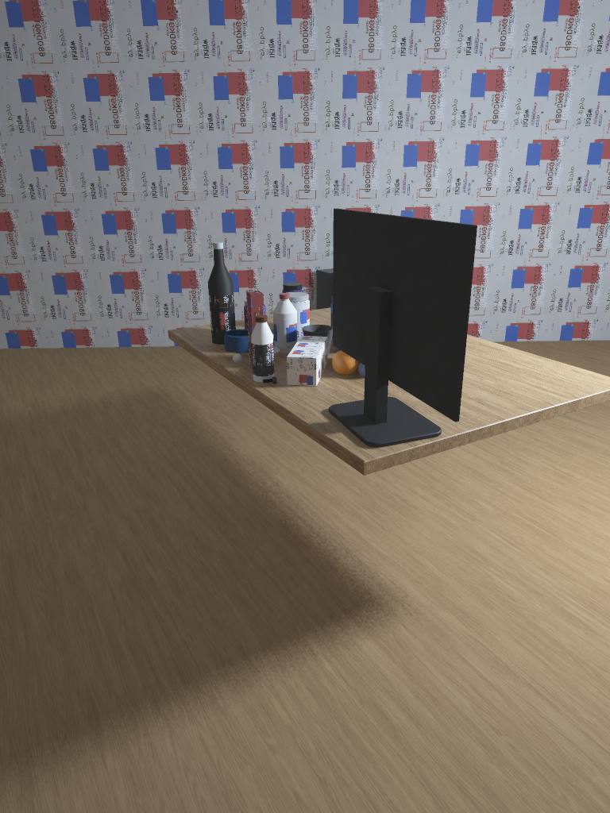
**Question:** Between the box at (306, 360) and the bottle at (284, 325), what's closest to the camera?
**Answer:** The box.

**Question:** Quick one: depth of the point at (170, 202)? In centimetres, please. Round it. Write numbers in words.
**Answer:** Three hundred eighty centimetres.

**Question:** Tell me the distance between the camera and the point at (413, 389). In centimetres, please. Round it. Write numbers in words.
**Answer:** One hundred nine centimetres.

**Question:** The point at (604, 193) is it farther from camera than the point at (354, 347)?
**Answer:** Yep.

**Question:** Find the depth of the point at (436, 403). In centimetres, please. Round it. Write numbers in words.
**Answer:** One hundred two centimetres.

**Question:** Let me know the depth of the point at (202, 770). In centimetres, please. Round it. Write numbers in words.
**Answer:** One hundred twenty centimetres.

**Question:** How far do you reckon the point at (413, 389) is from the box at (306, 360)? In centimetres, please. Round it. Write numbers in words.
**Answer:** Forty centimetres.

**Question:** For this image, determine the depth of the point at (364, 439). In centimetres, please. Round it. Write numbers in words.
**Answer:** One hundred thirteen centimetres.

